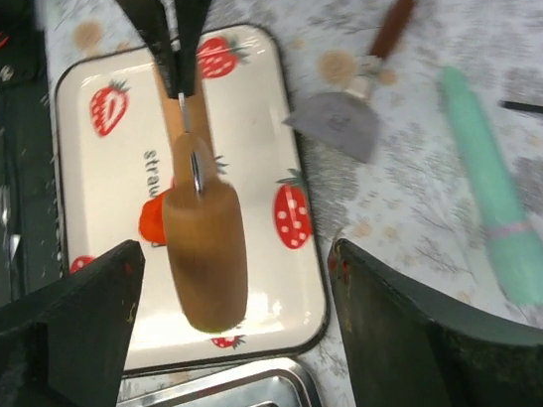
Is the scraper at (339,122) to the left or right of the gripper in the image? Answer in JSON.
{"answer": "right"}
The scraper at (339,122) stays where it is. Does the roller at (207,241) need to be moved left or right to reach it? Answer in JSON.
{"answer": "right"}
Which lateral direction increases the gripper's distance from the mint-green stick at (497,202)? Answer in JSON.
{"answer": "left"}
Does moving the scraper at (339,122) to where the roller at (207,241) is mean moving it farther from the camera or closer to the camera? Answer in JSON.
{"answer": "closer"}
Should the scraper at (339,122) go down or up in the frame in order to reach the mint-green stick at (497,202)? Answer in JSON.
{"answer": "down"}
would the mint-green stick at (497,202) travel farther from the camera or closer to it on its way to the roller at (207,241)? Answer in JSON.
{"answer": "closer"}
